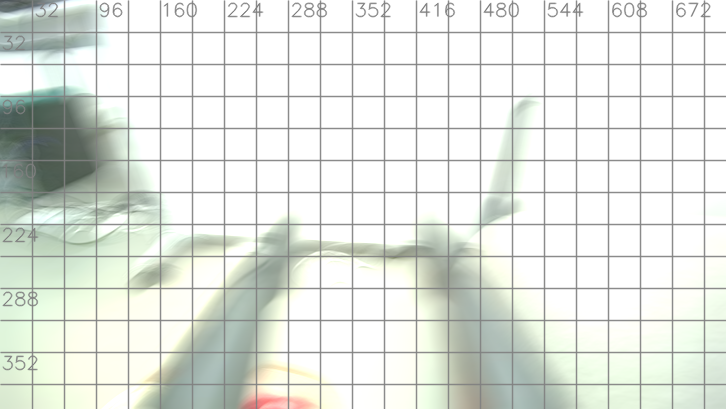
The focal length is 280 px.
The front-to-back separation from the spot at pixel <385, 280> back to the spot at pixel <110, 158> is 122.0 cm.
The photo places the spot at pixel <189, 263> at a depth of 91.0 cm.
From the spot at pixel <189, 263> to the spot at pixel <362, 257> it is 57.3 cm.
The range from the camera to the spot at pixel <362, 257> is 91.4 cm.
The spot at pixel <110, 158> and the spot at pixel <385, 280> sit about 238.2 cm from each other.
